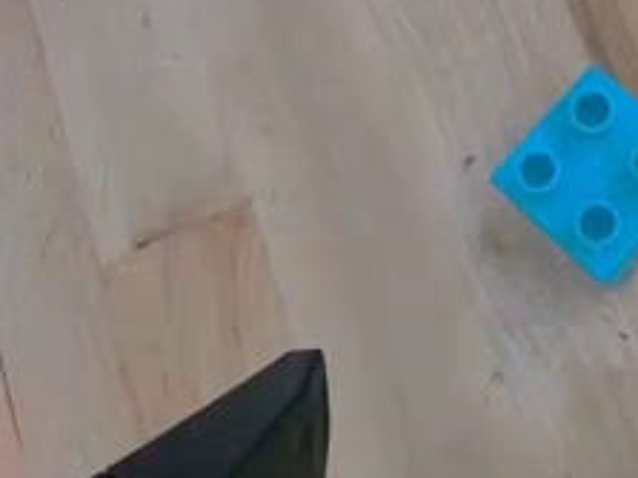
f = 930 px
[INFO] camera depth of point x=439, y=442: 0.205 m
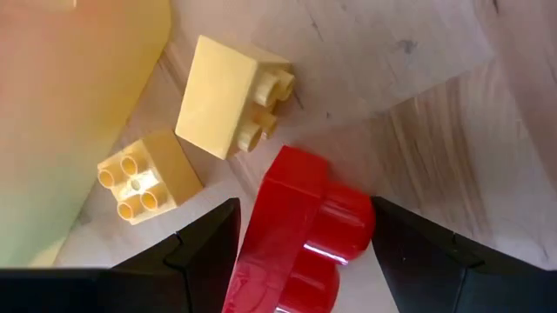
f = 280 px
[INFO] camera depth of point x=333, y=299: 0.102 m
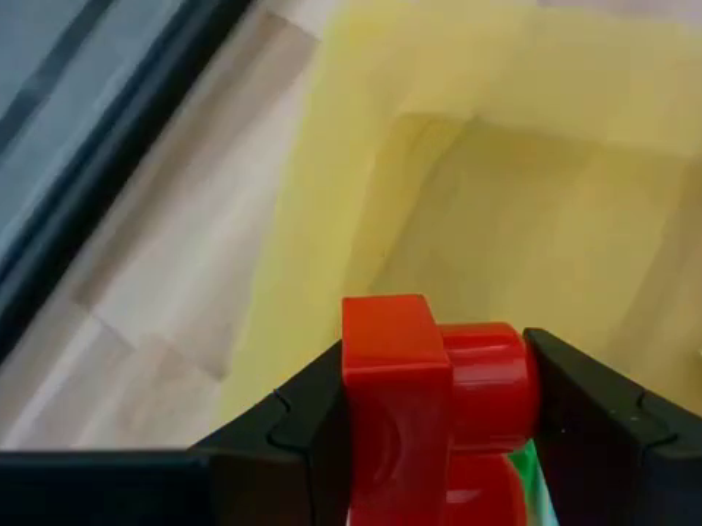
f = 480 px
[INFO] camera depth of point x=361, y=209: 0.221 m
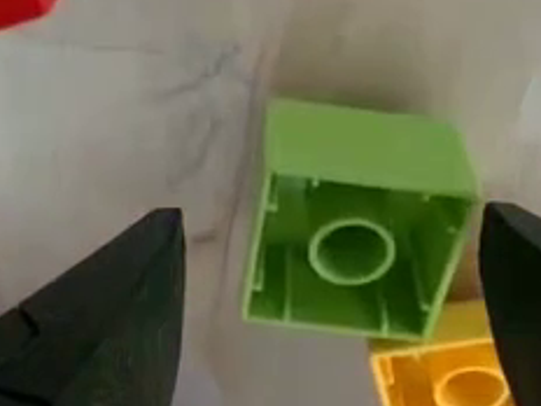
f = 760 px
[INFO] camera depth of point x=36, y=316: 0.074 m
